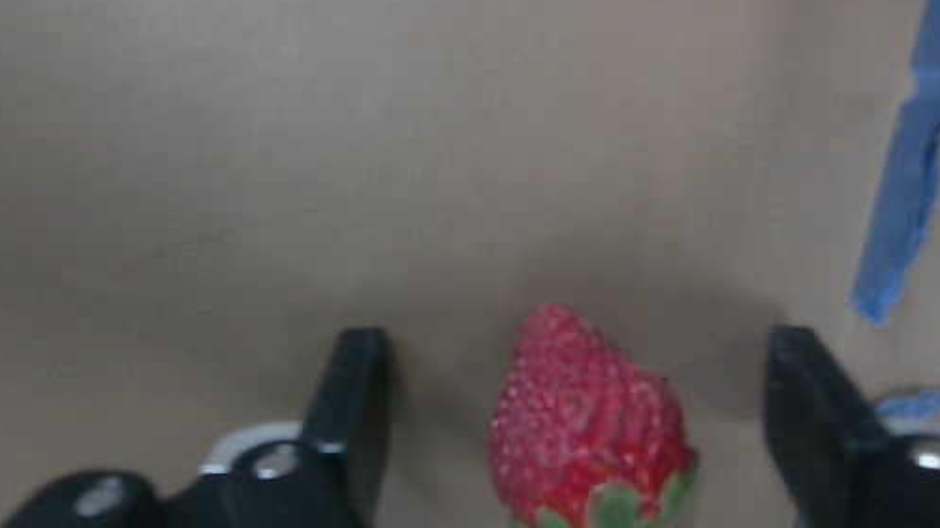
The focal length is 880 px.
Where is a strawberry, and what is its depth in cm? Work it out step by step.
Location: (593, 459)
Edges: (503, 391), (671, 512)
Size in pixels = √((671 - 503)² + (512 - 391)²) = 207 px
Physical size ≈ 3.0 cm
Distance = focal length × physical size / size in pixels = 880 × 3.0 / 207 = 12.8 cm
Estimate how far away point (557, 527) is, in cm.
12.1
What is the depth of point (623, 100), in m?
0.14
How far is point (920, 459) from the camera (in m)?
0.11
